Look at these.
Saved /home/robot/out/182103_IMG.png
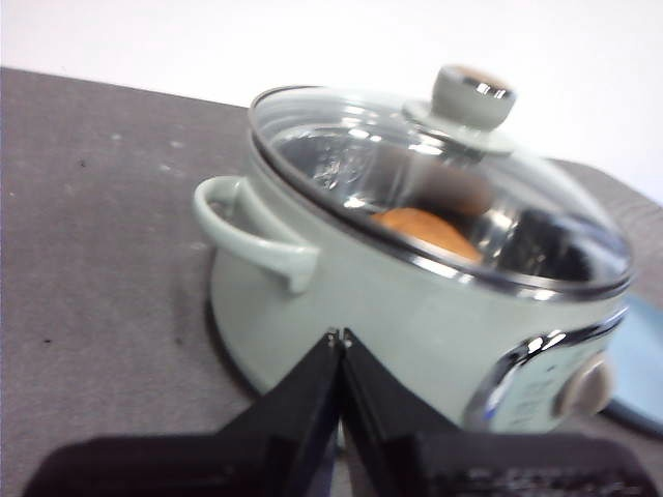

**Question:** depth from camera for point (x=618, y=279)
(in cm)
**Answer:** 24 cm

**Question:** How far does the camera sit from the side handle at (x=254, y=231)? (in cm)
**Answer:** 23 cm

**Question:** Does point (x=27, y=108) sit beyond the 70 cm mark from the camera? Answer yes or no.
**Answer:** no

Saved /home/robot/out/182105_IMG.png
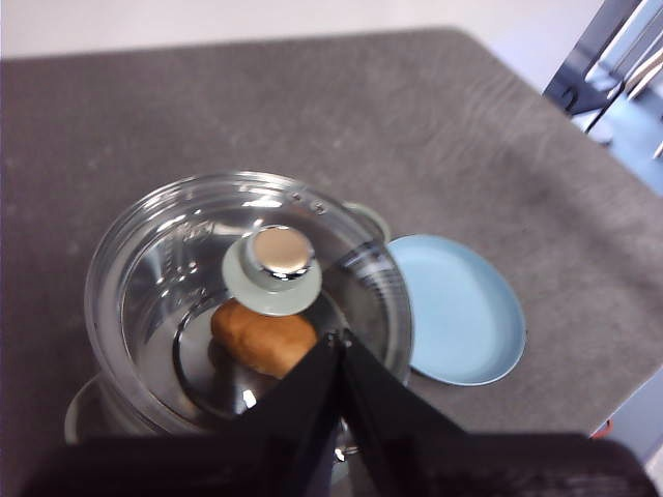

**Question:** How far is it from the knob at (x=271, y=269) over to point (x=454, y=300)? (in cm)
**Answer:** 34 cm

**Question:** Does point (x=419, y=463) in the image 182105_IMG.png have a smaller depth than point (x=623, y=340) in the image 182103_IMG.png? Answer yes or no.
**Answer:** yes

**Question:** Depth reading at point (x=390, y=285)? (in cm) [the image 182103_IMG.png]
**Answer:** 20 cm

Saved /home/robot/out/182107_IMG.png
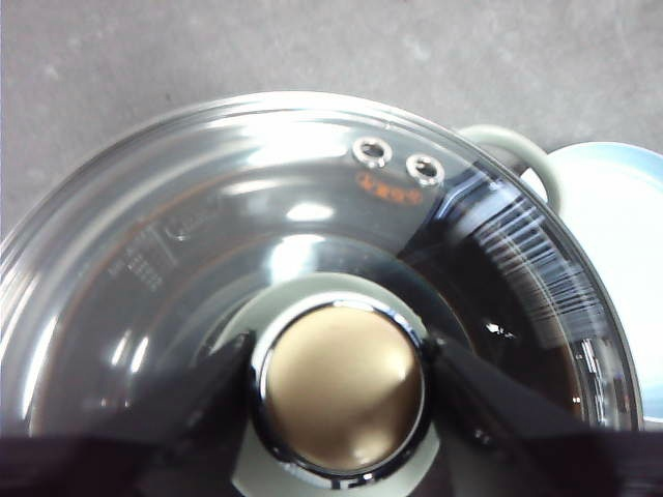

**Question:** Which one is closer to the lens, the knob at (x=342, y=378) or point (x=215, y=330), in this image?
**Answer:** the knob at (x=342, y=378)

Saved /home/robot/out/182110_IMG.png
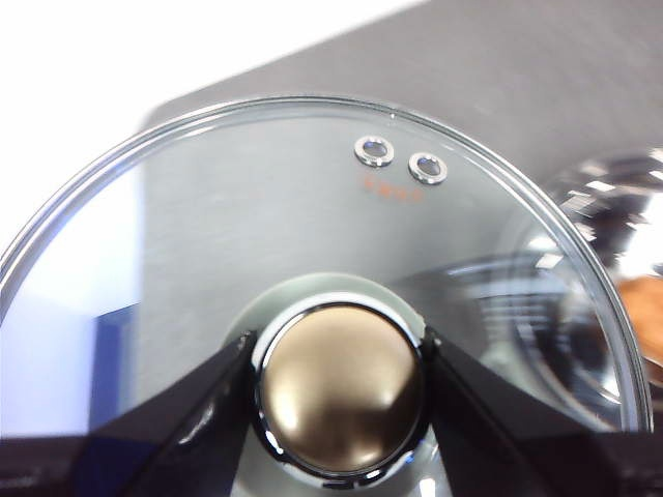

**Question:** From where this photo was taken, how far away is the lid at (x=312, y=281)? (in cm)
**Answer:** 13 cm

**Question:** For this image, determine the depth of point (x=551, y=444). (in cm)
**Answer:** 7 cm

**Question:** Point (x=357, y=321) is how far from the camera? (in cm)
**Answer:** 11 cm

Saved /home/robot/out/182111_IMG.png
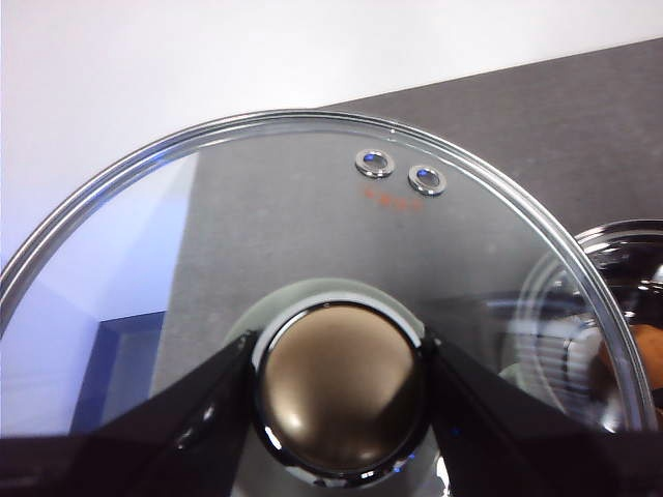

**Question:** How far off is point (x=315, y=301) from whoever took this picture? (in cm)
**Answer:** 11 cm

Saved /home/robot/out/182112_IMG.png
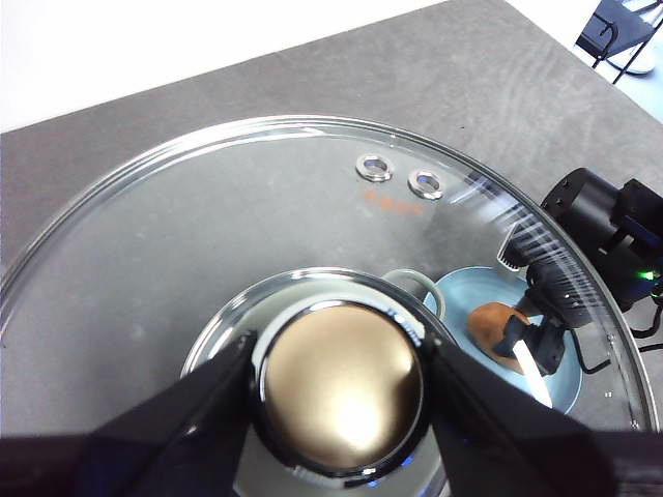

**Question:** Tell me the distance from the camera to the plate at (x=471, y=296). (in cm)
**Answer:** 49 cm

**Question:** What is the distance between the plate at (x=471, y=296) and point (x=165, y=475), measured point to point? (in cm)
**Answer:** 45 cm

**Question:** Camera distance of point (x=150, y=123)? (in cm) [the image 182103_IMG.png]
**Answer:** 58 cm

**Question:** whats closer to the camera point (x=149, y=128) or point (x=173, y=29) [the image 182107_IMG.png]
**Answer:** point (x=149, y=128)

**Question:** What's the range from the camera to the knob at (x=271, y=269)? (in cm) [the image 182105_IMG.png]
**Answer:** 31 cm

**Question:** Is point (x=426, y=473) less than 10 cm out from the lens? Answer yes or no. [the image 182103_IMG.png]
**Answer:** yes

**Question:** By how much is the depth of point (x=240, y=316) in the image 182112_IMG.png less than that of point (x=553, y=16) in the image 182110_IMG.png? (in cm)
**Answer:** 41 cm

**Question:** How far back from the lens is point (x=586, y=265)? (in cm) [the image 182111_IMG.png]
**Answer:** 19 cm

